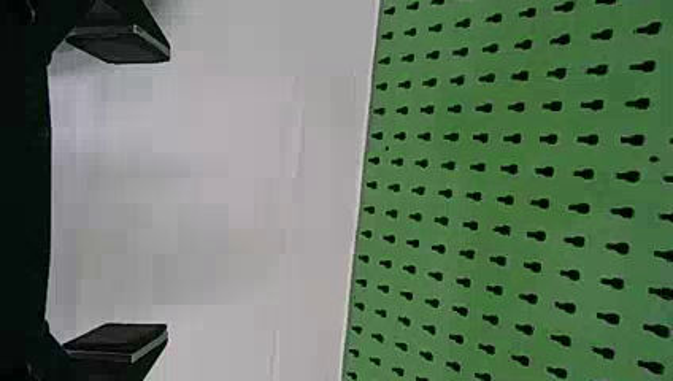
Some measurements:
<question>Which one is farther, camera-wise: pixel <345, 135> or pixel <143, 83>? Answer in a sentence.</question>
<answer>Pixel <345, 135> is the farther one.</answer>
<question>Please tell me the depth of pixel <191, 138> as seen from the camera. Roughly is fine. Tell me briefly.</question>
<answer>395 mm.</answer>
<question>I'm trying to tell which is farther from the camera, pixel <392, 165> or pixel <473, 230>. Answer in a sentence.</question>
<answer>Pixel <392, 165> is farther.</answer>
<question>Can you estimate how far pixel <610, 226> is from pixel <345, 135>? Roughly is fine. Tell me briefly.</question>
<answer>About 434 mm apart.</answer>
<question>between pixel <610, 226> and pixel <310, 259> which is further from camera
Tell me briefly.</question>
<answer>pixel <310, 259></answer>
